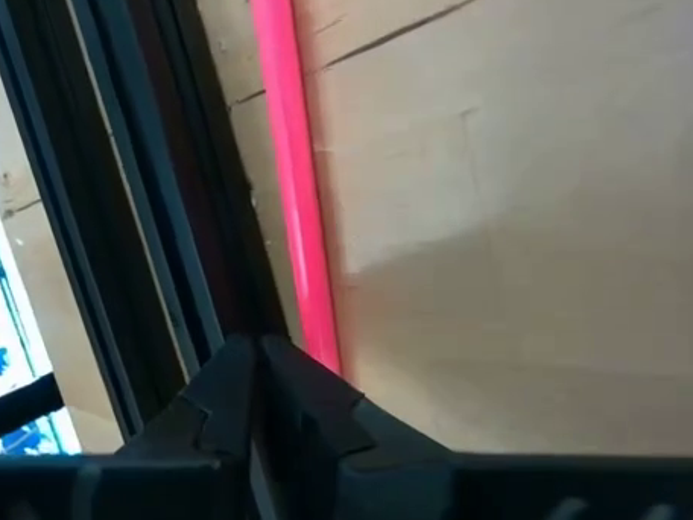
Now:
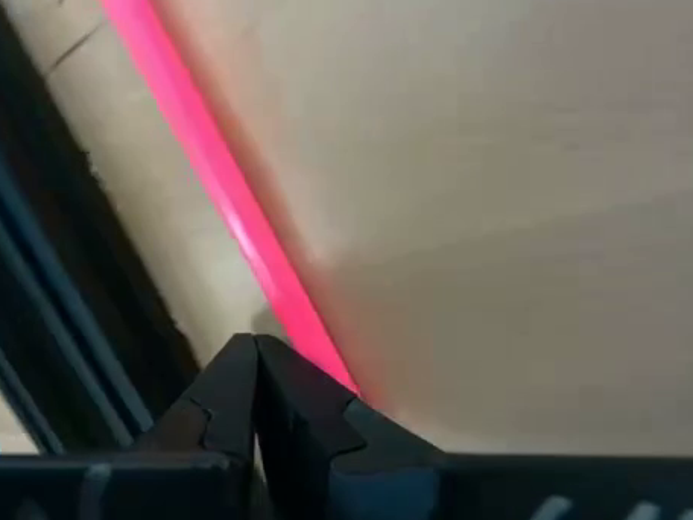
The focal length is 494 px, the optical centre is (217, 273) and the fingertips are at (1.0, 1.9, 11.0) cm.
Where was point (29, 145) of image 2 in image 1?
[199, 168]
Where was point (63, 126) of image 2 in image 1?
[236, 154]
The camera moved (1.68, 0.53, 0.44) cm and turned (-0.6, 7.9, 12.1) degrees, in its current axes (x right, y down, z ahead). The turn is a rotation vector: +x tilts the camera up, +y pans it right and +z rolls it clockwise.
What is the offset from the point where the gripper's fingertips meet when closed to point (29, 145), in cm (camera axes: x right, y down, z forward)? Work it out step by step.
In image 1: (199, 168)
Lens distortion: small
Without the rotation = (199, 168) rotated by (0.6, -7.9, -12.1) degrees = (108, 174)
Parallax in x = 108 - 29 = 79 px
Pixels from centre = 108 - 217 = -109 px
Depth = (focal length * move right - pixels from centre * move ahead) / parallax = (494 * 1.68 - (-109) * 0.44) / 79 = (829.92 - (-47.96)) / 79 = 877.88 / 79 = 11.1 cm
Right of the camera = (x - centre x) * depth / focal length = (29 - 217) * 11.1 / 494 = -4.2 cm
Down from the camera = (y - centre y) * depth / focal length = (145 - 273) * 11.1 / 494 = -2.9 cm
From the fingertips = (right, down, depth) - fingertips = (-4.2, -2.9, 11.1) - (1.0, 1.9, 11.0) = (-5.2, -4.8, 0.1) cm
Between the fingers? no
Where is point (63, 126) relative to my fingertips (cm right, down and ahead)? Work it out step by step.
In image 1: (236, 154)
Lens distortion: small
Without the rotation = (236, 154) rotated by (0.6, -7.9, -12.1) degrees = (142, 153)
Parallax in x = 142 - 63 = 79 px
Pixels from centre = 142 - 217 = -75 px
Depth = (focal length * move right - pixels from centre * move ahead) / parallax = (494 * 1.68 - (-75) * 0.44) / 79 = (829.92 - (-33)) / 79 = 862.92 / 79 = 10.9 cm
Right of the camera = (x - centre x) * depth / focal length = (63 - 217) * 10.9 / 494 = -3.4 cm
Down from the camera = (y - centre y) * depth / focal length = (126 - 273) * 10.9 / 494 = -3.2 cm
From the fingertips = (right, down, depth) - fingertips = (-3.4, -3.2, 10.9) - (1.0, 1.9, 11.0) = (-4.4, -5.1, -0.1) cm
Between the fingers? no
